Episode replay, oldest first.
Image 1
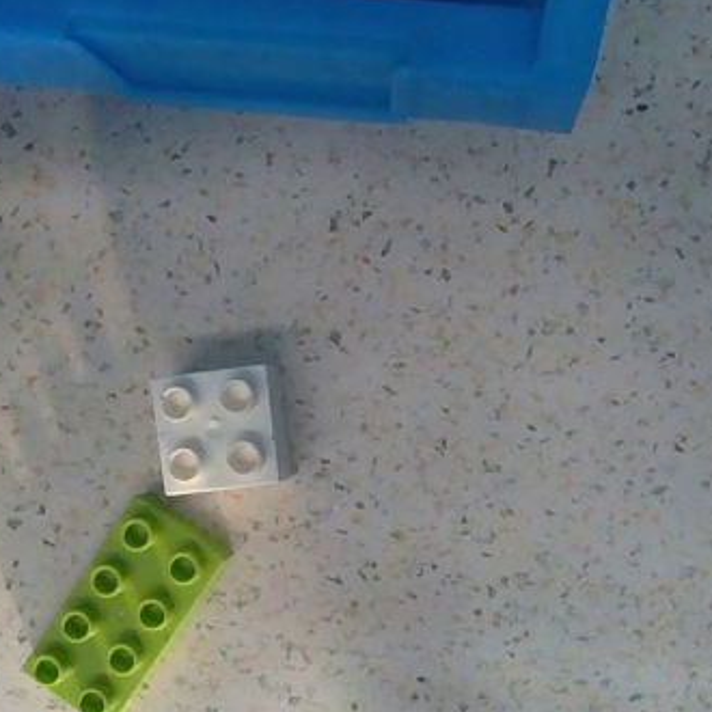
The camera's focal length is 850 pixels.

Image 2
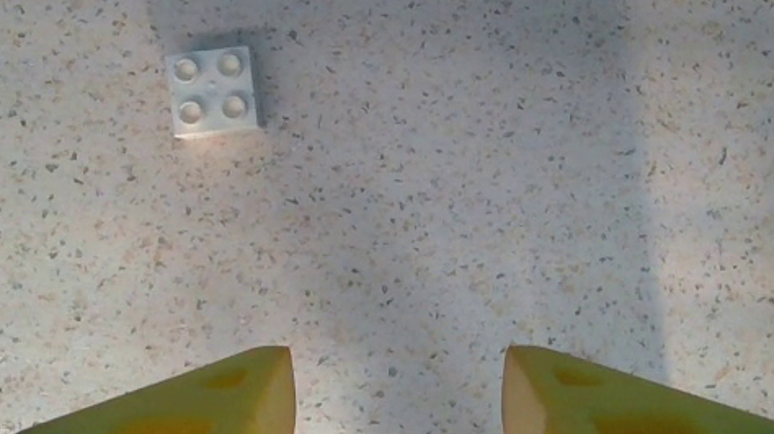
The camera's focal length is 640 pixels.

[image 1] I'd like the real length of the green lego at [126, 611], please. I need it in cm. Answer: About 6.5 cm.
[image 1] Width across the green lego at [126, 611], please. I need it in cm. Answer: About 3.0 cm.
